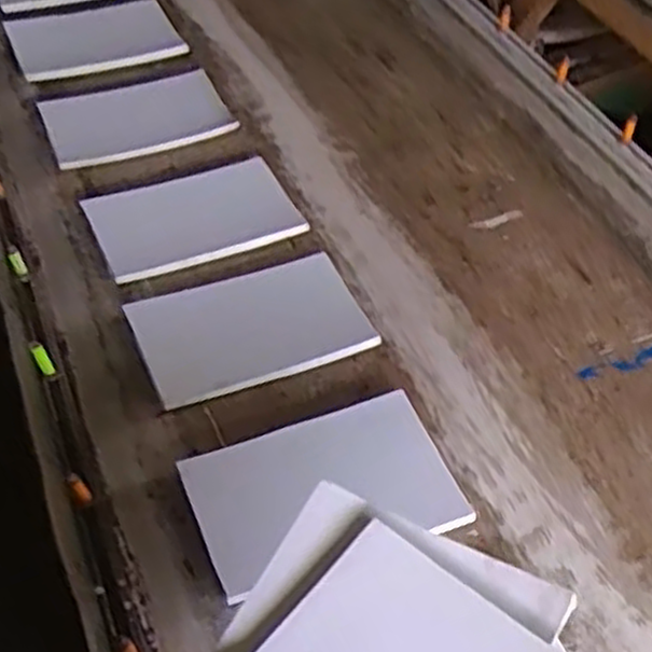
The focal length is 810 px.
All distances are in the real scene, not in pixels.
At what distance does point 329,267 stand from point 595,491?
0.451m

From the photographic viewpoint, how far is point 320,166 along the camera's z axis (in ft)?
4.014

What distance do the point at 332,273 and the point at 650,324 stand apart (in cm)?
40.9

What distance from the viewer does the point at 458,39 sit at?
1427 mm

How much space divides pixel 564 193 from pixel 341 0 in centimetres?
58.6

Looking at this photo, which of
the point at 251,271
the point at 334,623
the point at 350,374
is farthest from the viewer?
the point at 251,271

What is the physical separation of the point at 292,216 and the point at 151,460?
1.356 ft

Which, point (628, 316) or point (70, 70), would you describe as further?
point (70, 70)

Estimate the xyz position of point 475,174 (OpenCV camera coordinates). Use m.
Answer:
(0.224, -0.217, 1.219)

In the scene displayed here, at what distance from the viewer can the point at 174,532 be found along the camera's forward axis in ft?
2.646

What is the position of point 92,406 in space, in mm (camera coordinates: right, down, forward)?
(-250, 91, 906)

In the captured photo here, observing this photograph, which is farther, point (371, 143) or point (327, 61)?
point (327, 61)

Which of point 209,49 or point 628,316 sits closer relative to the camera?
point 628,316

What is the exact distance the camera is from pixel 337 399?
927mm

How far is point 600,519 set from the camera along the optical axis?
80.5 centimetres

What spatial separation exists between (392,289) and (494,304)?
5.13 inches

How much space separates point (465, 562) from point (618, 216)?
75.1cm

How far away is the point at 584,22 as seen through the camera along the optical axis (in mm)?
2110

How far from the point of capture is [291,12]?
1543 mm

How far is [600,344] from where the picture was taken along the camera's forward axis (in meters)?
0.982

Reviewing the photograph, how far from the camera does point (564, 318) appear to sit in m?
1.008

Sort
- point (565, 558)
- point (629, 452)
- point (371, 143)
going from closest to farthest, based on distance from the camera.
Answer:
1. point (565, 558)
2. point (629, 452)
3. point (371, 143)

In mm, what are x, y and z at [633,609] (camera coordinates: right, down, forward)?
(301, 276, 736)
